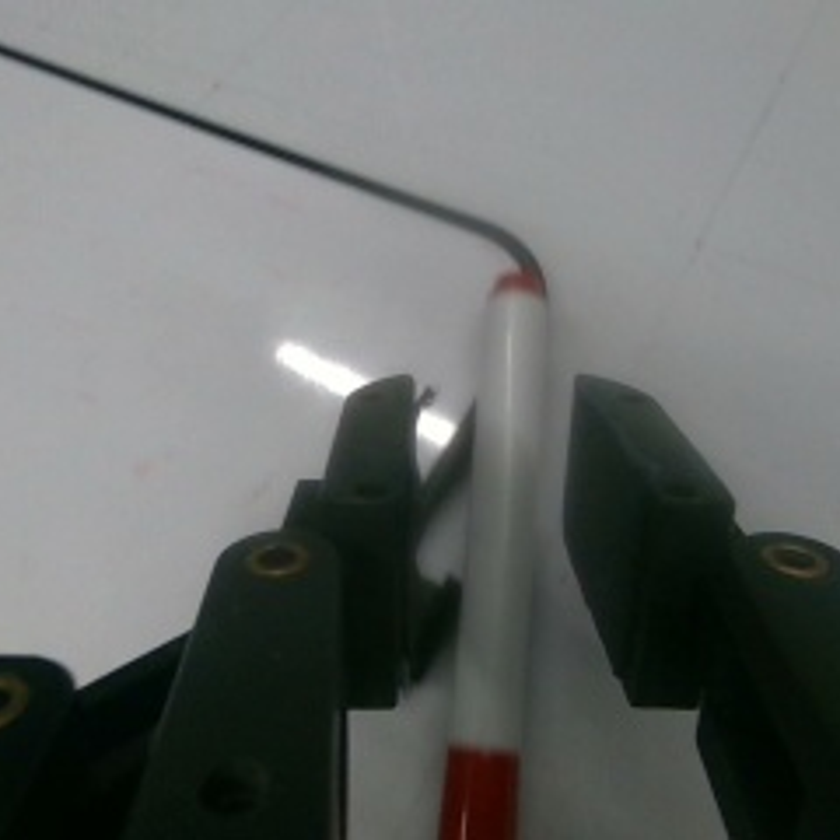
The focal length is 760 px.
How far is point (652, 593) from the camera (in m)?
0.077
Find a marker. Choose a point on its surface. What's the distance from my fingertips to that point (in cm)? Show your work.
Where the fingertips would meet: at (492, 463), depth ≈ 11.2 cm
Marker: at (481, 764), depth ≈ 10.6 cm
Ahead = object depth - fingertip depth = 10.6 - 11.2 = -0.6 cm
Right of the fingertips ≈ -0.2 cm
Down from the fingertips ≈ 4.2 cm
Straight-line distance = sqrt(ahead^2 + right^2 + down^2) = sqrt((-0.6)^2 + (-0.2)^2 + 4.2^2) = 4.2 cm
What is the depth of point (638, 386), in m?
0.137
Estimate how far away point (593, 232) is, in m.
0.154
